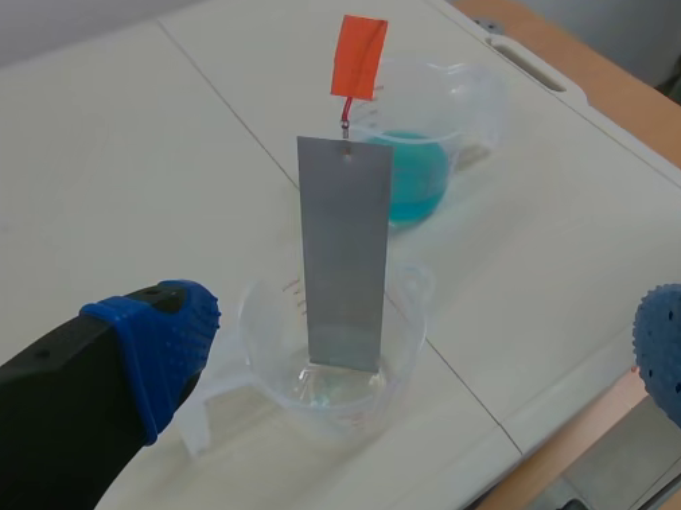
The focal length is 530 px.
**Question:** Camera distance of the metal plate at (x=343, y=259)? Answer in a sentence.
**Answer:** In camera coordinates, the metal plate at (x=343, y=259) has a depth of 0.275 meters.

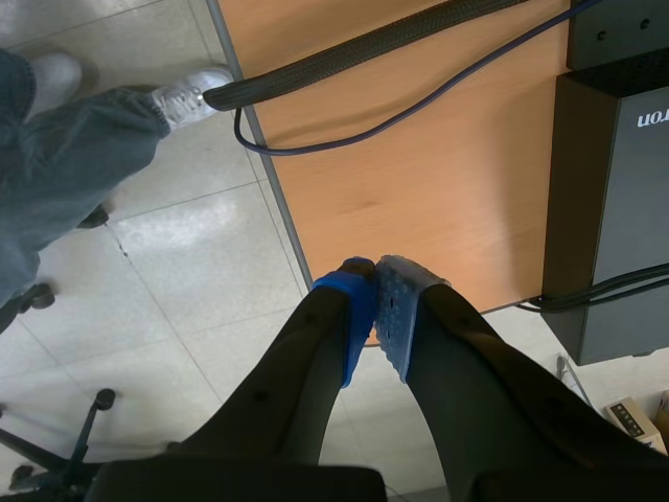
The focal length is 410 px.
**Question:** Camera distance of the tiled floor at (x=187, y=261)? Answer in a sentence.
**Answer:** In camera coordinates, the tiled floor at (x=187, y=261) has a depth of 1.238 meters.

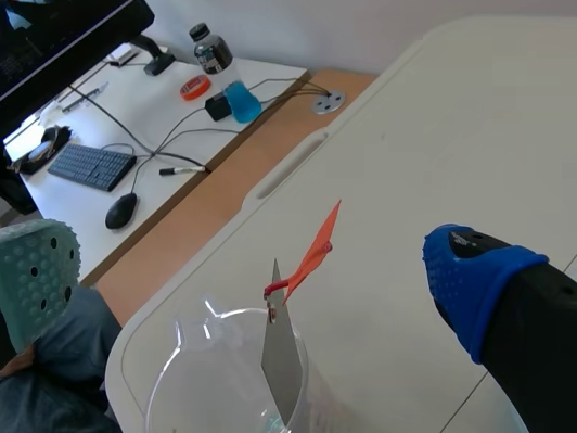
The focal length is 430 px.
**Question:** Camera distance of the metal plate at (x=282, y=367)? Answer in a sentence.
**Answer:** In camera coordinates, the metal plate at (x=282, y=367) has a depth of 0.168 meters.

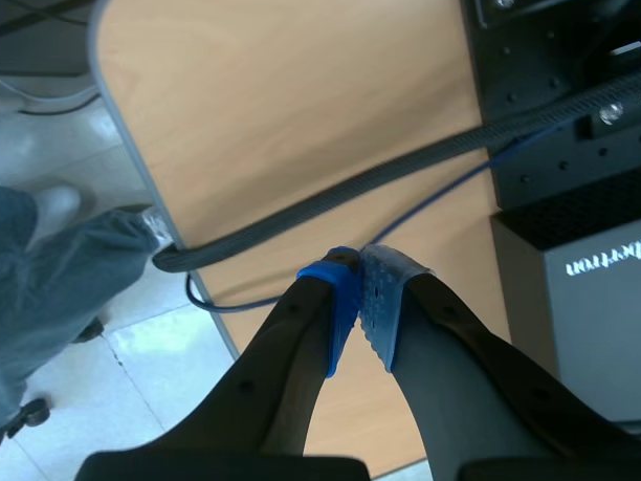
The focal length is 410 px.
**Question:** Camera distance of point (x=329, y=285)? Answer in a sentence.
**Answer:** In camera coordinates, point (x=329, y=285) has a depth of 0.103 meters.

